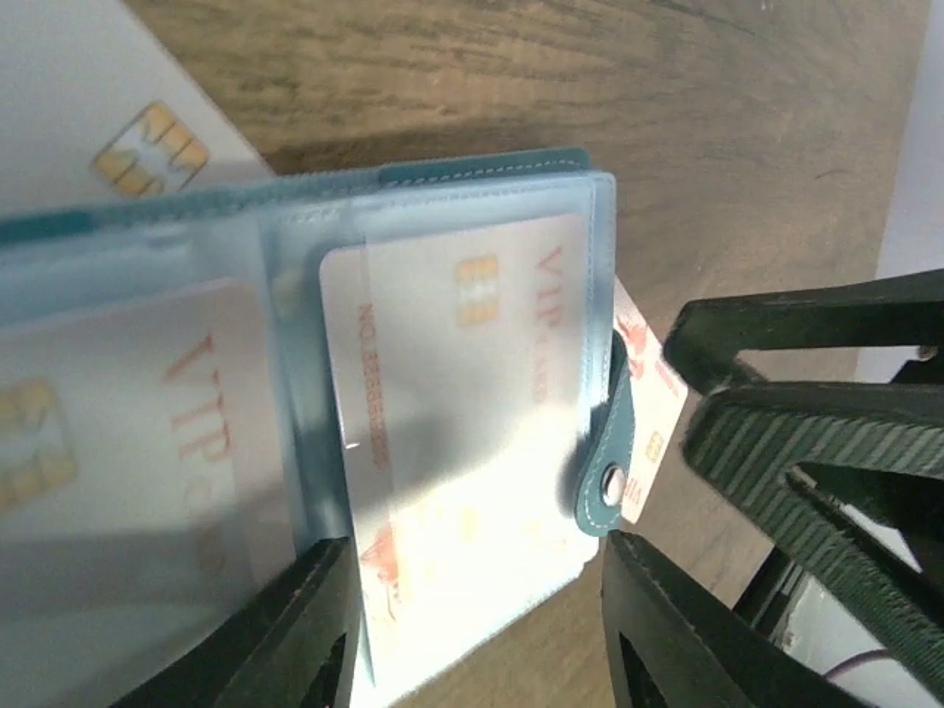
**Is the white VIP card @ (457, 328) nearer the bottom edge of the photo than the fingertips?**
no

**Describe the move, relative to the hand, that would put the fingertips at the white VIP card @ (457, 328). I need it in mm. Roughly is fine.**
left: 4 / up: 36 / forward: 17

